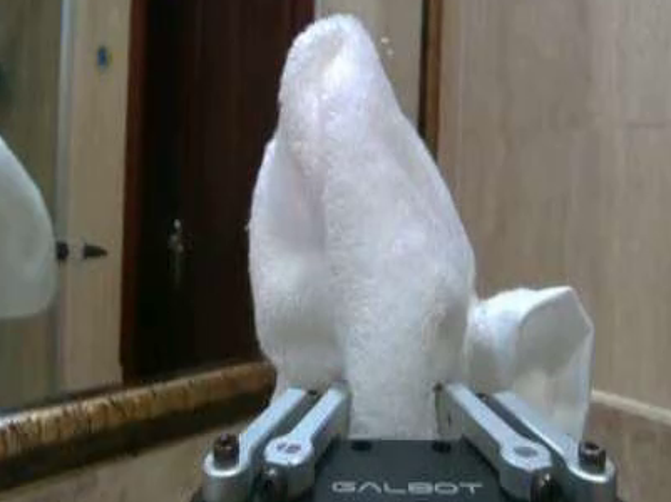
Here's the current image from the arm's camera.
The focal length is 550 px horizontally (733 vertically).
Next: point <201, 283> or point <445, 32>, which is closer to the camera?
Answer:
point <445, 32>
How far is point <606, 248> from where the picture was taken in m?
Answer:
0.72
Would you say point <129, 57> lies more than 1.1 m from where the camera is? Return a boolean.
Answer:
true
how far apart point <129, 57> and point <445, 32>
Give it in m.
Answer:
1.03
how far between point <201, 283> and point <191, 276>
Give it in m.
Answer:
0.05
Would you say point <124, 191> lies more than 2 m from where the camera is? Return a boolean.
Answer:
false
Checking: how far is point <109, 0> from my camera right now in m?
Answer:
1.67
